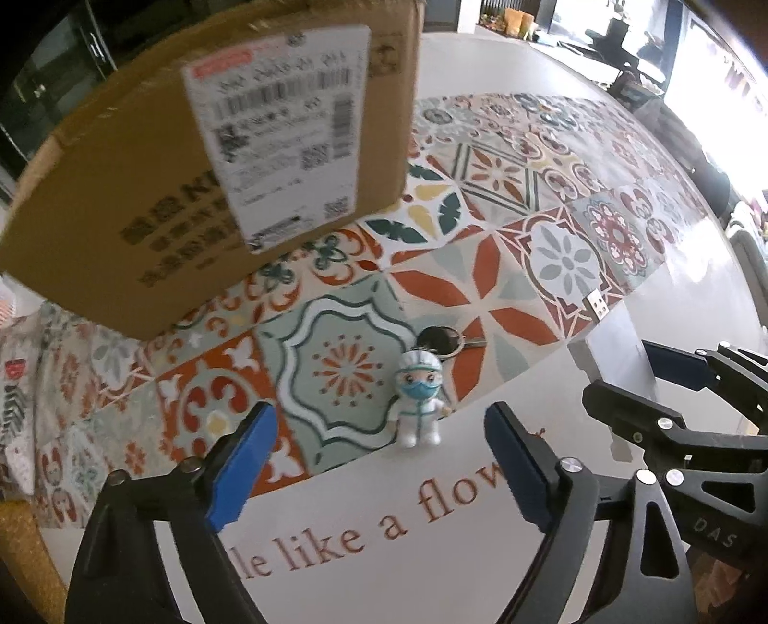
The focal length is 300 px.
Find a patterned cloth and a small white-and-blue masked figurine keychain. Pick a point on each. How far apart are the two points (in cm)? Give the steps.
Patterned cloth: pixel (532, 202), depth ≈ 21.2 cm
Small white-and-blue masked figurine keychain: pixel (417, 410), depth ≈ 14.6 cm
Offset across the image ≈ 18.5 cm
Depth offset = 21.2 − 14.6 = 6.6 cm
Total distance = √(offset across the image² + depth offset²) = √(18.5² + 6.6²) = 19.6 cm
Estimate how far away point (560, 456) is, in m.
0.153
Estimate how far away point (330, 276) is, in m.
0.192
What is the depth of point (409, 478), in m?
0.152
